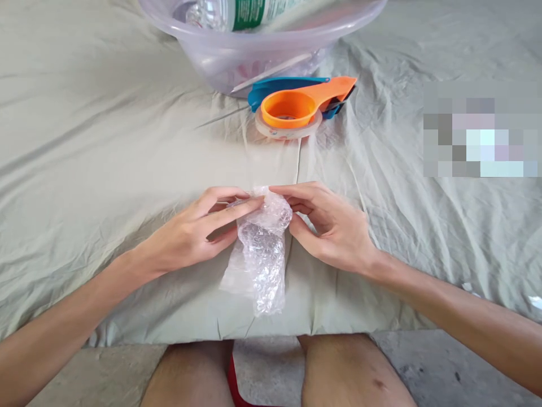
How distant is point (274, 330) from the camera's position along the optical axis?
219 mm

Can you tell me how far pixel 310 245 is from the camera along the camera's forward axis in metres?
0.193

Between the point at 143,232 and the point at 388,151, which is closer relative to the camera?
the point at 143,232

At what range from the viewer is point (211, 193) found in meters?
0.173

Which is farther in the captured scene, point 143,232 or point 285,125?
point 285,125

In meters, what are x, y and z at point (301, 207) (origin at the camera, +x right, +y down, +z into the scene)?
(0.036, 0.007, 0.229)

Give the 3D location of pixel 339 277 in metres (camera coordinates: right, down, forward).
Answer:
(0.085, 0.126, 0.252)

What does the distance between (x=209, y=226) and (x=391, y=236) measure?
0.256 meters

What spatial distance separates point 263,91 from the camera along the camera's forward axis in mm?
292

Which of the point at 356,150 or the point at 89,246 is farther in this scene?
the point at 356,150

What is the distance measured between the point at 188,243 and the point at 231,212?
58 millimetres

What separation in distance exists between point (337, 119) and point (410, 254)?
298 millimetres

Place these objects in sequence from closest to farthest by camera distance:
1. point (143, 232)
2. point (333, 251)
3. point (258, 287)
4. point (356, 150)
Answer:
point (258, 287), point (333, 251), point (143, 232), point (356, 150)

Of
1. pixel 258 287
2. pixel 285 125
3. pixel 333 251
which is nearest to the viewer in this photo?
pixel 258 287

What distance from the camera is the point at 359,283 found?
0.256 meters

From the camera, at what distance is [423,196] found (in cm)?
31.4

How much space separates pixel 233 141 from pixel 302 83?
14.9cm

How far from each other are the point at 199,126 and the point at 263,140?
4.65 inches

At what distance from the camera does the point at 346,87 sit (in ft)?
0.939

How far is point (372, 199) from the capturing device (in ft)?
0.977

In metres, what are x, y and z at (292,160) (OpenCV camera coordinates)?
(0.032, -0.091, 0.299)

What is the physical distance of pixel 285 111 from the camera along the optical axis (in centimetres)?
31.2

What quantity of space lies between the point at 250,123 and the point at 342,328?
0.411 m
